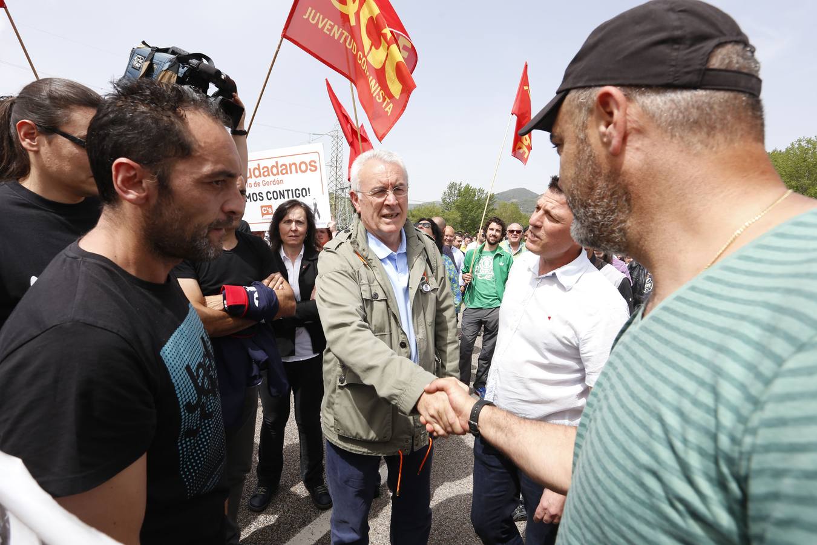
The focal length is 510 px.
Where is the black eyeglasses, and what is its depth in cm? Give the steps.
Pixel: (63, 135)
Opposite edges: (37, 125), (85, 144)
Size in pixels = sqrt((85 - 37)^2 + (144 - 125)^2) = 52 px
True size: about 14.0 cm
Distance = focal length * true size / size in pixels = 510 * 14.0 / 52 = 137.3 cm
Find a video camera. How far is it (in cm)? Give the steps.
Pixel: (186, 74)
Opposite edges: (131, 49), (243, 109)
Size in pixels = sqrt((243 - 131)^2 + (109 - 49)^2) = 127 px
True size: about 40.7 cm
Distance = focal length * true size / size in pixels = 510 * 40.7 / 127 = 163.4 cm
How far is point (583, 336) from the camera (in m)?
1.441
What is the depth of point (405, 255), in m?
1.702
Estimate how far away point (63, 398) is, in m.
0.796
